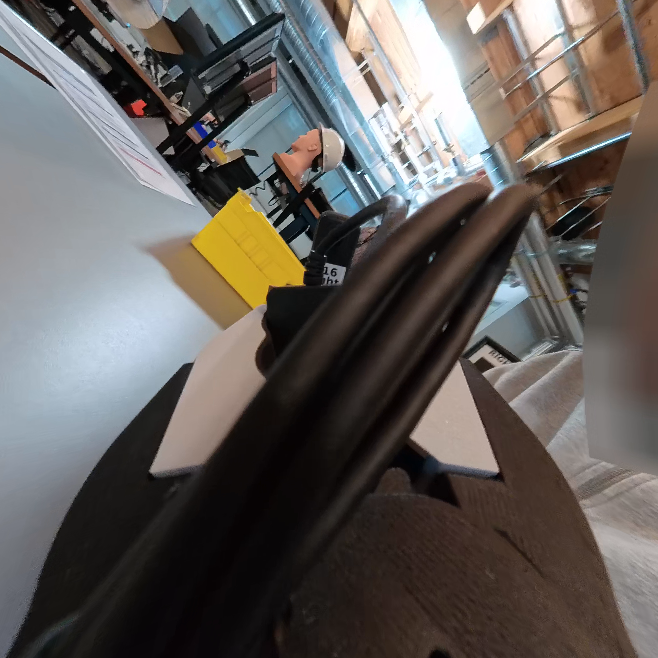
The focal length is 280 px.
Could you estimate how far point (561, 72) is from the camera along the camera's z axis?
2.287 meters

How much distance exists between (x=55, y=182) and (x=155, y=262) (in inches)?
3.35

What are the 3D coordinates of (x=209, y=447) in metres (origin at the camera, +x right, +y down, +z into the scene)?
(-0.029, 0.028, 0.066)

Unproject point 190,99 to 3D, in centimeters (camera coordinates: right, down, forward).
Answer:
(-155.6, -258.5, 310.6)

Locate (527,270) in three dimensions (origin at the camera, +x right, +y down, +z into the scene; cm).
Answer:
(193.3, -57.2, 268.7)

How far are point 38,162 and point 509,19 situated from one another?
3689mm

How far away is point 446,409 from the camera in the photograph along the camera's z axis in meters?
0.076

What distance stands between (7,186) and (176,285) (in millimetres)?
123

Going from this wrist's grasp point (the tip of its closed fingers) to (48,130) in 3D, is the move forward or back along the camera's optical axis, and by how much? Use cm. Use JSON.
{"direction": "forward", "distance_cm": 11.2}

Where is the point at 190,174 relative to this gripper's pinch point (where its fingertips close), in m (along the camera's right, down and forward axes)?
(-1.643, -1.819, 3.122)

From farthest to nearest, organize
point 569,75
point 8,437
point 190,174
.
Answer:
point 190,174 > point 569,75 > point 8,437

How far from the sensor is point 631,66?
1.943 m

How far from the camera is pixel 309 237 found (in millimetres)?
2323

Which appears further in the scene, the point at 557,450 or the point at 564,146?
the point at 564,146

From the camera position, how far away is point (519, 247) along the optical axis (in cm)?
261.7

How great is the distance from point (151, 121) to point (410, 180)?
11.104 feet

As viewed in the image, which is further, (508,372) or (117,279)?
(508,372)

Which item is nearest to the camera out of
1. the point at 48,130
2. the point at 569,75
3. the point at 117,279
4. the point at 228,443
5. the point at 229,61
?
the point at 228,443

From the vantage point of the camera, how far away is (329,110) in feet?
15.758

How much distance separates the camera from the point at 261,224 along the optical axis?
0.389 m

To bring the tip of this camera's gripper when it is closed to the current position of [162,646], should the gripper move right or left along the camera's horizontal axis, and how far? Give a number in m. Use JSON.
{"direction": "left", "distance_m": 0.021}

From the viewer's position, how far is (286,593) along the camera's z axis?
0.041 metres

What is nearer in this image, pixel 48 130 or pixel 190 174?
pixel 48 130

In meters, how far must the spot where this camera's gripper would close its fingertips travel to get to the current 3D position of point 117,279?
0.166

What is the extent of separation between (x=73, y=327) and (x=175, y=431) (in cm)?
12.3

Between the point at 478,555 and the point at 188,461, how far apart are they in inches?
2.36

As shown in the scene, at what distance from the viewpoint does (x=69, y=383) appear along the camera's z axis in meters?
0.124
